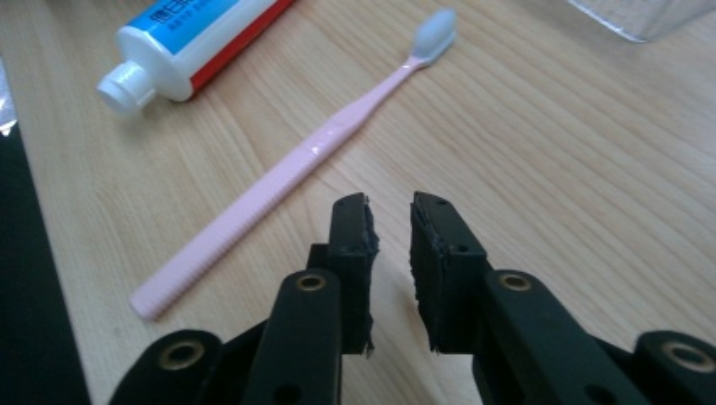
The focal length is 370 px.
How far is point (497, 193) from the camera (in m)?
0.143
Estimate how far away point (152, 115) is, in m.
0.178
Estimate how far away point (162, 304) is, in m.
0.129
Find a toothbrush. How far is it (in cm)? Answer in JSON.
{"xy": [162, 289], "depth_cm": 13.1}
